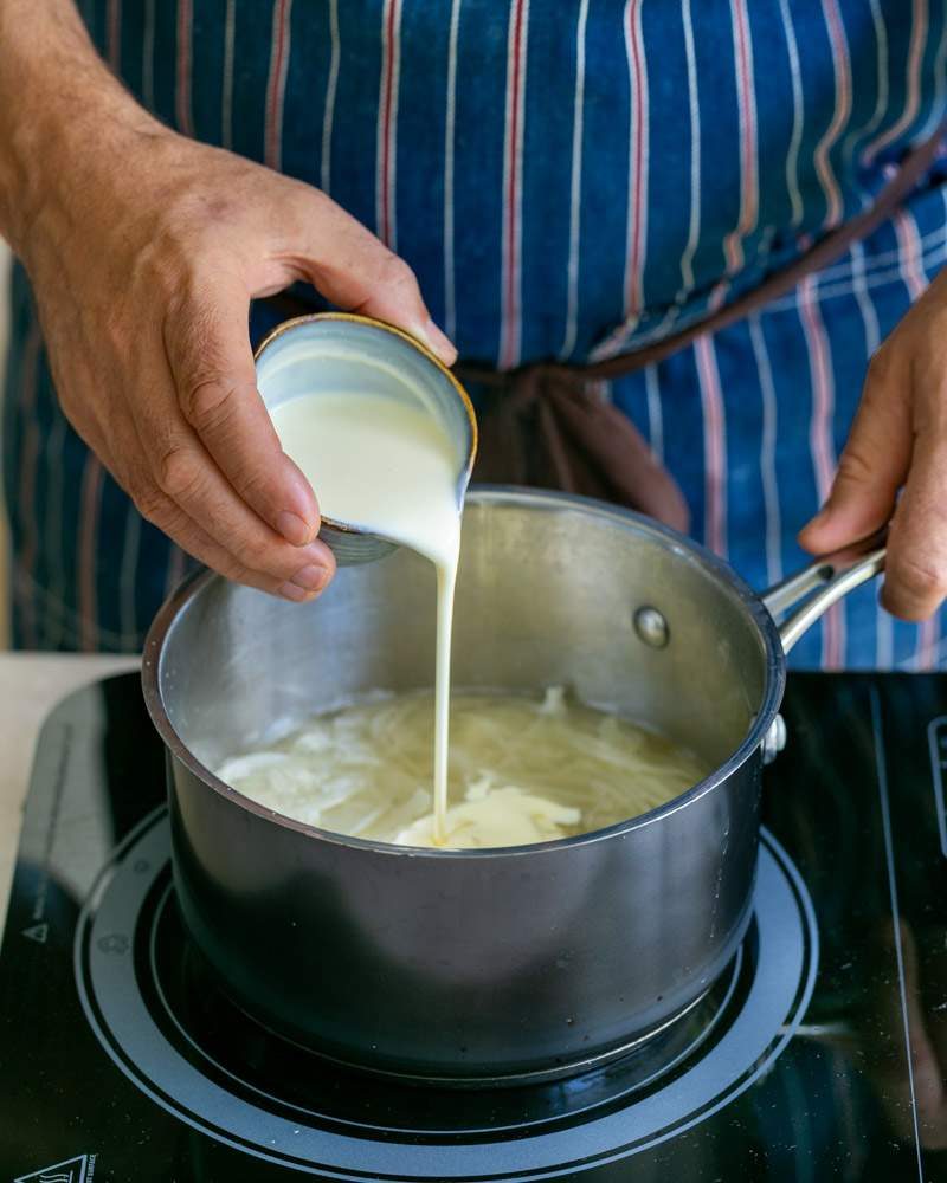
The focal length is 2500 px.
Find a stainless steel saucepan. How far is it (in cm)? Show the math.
Position in the image: (481, 909)
Edges: (197, 938), (877, 566)
Span in pixels = sqrt((877 - 197)^2 + (938 - 566)^2) = 775 px
Real span ≈ 20.8 cm
Distance = focal length * real span / span in pixels = 2500 * 20.8 / 775 = 67.1 cm
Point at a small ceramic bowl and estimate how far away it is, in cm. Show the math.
Position in the image: (365, 372)
Edges: (310, 317), (459, 499)
Span in pixels = sqrt((459 - 310)^2 + (499 - 317)^2) = 235 px
Real span ≈ 6.9 cm
Distance = focal length * real span / span in pixels = 2500 * 6.9 / 235 = 73.4 cm
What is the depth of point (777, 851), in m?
0.75
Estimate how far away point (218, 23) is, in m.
0.83
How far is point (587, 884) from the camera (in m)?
0.63
